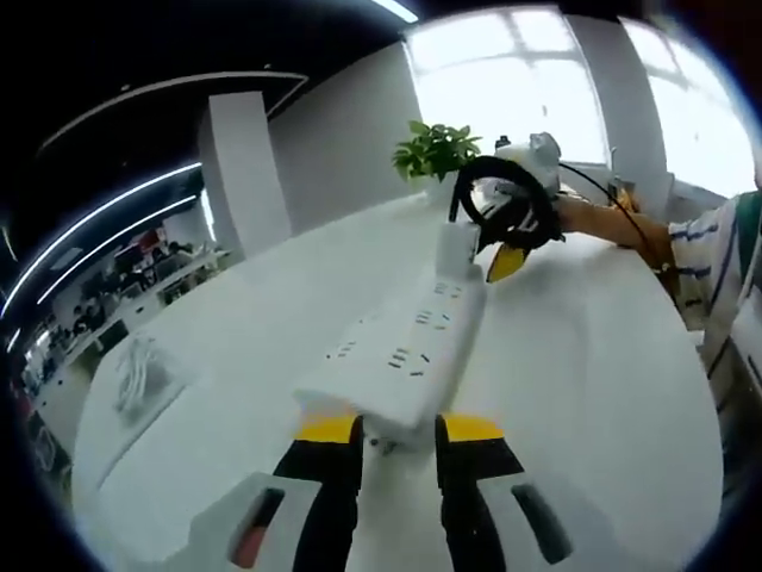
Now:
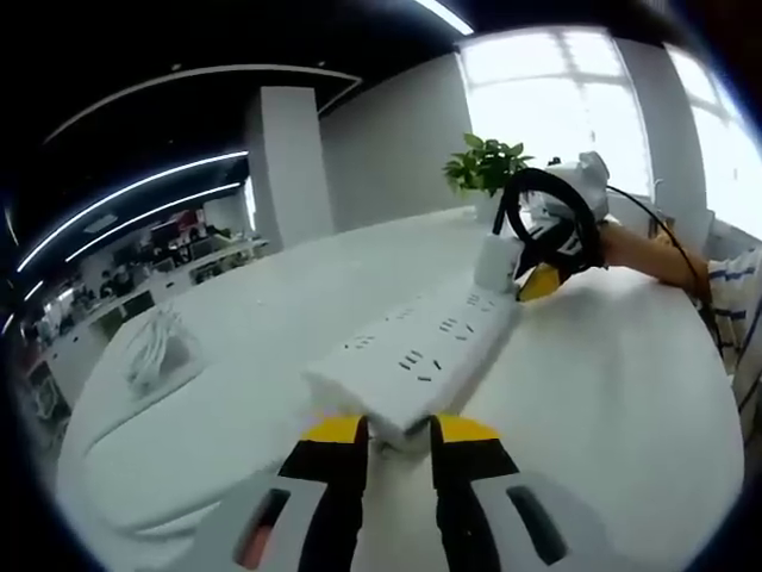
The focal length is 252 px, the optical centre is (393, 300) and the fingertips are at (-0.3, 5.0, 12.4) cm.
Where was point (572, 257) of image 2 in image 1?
[530, 234]
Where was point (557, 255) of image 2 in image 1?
[516, 233]
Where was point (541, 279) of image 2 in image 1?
[504, 259]
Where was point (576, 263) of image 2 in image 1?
[535, 239]
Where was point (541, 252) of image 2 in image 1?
[498, 233]
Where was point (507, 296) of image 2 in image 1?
[471, 280]
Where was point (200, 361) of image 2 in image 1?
[180, 380]
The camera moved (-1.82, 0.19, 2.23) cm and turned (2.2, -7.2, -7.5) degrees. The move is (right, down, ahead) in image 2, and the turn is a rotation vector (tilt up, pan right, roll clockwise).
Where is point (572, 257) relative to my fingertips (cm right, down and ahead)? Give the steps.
Same point in image 1: (530, 234)
Lens distortion: too large to triangulate
Estimated depth ~ 20.7 cm
Right of the camera ~ 18.2 cm
Down from the camera ~ -4.3 cm
Offset = (right, down, depth) - fingertips = (18.2, -4.3, 20.7) - (-0.3, 5.0, 12.4) = (18.5, -9.3, 8.3) cm
If I closed now, would that point be between the fingertips? no
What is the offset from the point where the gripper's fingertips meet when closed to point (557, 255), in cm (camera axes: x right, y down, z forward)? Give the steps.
Same point in image 1: (516, 233)
Lens distortion: too large to triangulate
Estimated depth ~ 21.6 cm
Right of the camera ~ 16.9 cm
Down from the camera ~ -4.6 cm
Offset = (right, down, depth) - fingertips = (16.9, -4.6, 21.6) - (-0.3, 5.0, 12.4) = (17.2, -9.6, 9.2) cm
If I closed now, would that point be between the fingertips? no
